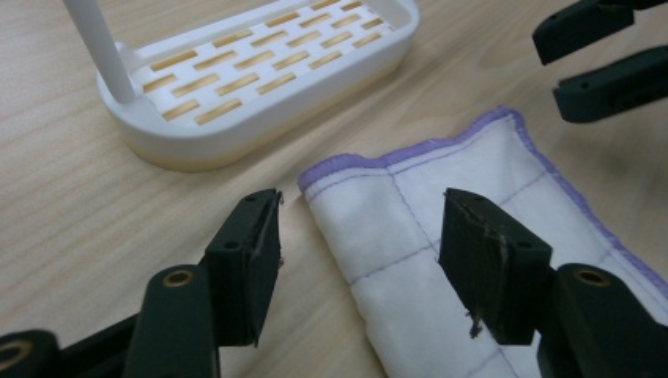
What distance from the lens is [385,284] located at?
0.131 meters

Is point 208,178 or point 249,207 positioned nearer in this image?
point 249,207

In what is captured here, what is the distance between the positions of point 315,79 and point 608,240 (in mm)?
164

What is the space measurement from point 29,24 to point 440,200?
214mm

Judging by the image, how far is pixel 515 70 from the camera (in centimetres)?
22.2

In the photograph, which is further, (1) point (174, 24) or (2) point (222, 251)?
(1) point (174, 24)

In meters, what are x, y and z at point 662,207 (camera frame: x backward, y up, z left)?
(-0.188, -0.010, -0.181)

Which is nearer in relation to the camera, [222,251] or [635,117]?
[222,251]

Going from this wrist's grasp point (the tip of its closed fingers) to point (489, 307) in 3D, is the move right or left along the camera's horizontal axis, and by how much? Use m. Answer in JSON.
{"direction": "right", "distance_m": 0.023}

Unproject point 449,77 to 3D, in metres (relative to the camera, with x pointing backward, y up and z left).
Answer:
(-0.206, 0.067, -0.070)

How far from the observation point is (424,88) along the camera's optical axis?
0.644 ft

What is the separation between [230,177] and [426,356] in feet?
0.345

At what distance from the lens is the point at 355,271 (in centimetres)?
13.0

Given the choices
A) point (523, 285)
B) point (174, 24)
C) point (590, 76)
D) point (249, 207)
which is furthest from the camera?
point (174, 24)

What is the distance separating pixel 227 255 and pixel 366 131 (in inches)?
4.67

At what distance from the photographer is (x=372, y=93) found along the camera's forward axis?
18.6 cm

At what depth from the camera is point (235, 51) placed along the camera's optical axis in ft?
0.544

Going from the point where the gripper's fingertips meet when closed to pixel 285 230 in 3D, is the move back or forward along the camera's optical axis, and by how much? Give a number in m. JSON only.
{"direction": "forward", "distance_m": 0.026}

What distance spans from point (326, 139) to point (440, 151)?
0.057 metres

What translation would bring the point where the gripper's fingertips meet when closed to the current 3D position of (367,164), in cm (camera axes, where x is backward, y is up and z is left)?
(-3.8, 1.8, -0.5)

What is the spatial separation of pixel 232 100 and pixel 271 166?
0.034 meters

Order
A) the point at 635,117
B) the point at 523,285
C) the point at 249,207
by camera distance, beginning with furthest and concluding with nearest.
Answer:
the point at 635,117 > the point at 249,207 > the point at 523,285

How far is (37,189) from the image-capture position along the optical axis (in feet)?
0.422

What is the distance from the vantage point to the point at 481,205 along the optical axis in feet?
0.282

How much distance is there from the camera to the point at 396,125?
0.179 metres

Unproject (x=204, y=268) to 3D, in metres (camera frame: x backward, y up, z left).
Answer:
(-0.069, -0.016, 0.026)

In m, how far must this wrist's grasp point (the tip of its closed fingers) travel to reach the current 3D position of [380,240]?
0.027
